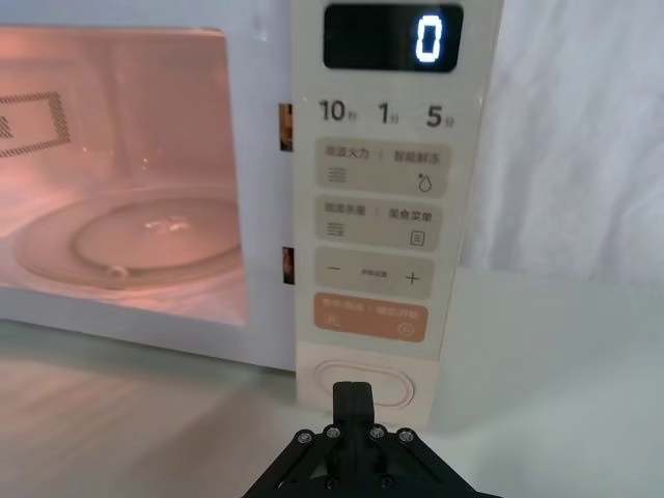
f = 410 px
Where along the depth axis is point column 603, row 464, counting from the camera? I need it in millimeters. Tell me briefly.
Somewhere near 240 mm.
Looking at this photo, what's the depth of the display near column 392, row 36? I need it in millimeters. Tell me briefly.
Its depth is about 155 mm.
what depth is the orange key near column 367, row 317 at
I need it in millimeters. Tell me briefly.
The camera is 212 mm from the orange key near column 367, row 317.
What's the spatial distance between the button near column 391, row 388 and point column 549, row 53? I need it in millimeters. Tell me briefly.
About 389 mm apart.
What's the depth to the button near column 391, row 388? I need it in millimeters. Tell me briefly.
Approximately 230 mm.
